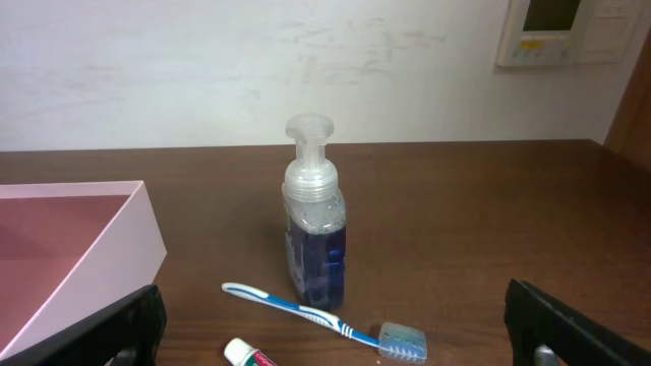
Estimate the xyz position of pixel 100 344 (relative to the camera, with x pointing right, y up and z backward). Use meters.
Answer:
(-0.047, -0.034, -0.069)

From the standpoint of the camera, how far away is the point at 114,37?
523 millimetres

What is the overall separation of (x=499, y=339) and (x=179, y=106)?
1.890 feet

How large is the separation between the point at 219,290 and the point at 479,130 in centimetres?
55.4

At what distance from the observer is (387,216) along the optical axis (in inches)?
16.76

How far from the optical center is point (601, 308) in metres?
0.296

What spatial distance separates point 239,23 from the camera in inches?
20.55

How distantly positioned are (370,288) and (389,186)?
20.5 centimetres

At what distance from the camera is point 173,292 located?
314mm

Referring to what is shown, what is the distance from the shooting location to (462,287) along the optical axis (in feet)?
1.047

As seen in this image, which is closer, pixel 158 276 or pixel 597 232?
pixel 158 276

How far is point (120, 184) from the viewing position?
12.39 inches

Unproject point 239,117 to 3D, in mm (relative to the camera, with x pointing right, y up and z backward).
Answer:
(-152, 118, -603)

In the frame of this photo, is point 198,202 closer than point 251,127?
Yes

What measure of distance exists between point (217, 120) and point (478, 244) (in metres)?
0.473

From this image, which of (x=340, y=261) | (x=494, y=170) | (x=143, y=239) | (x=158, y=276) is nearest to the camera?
(x=340, y=261)

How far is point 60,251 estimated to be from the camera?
351mm

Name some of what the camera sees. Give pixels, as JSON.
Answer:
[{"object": "clear pump bottle", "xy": [312, 229]}]
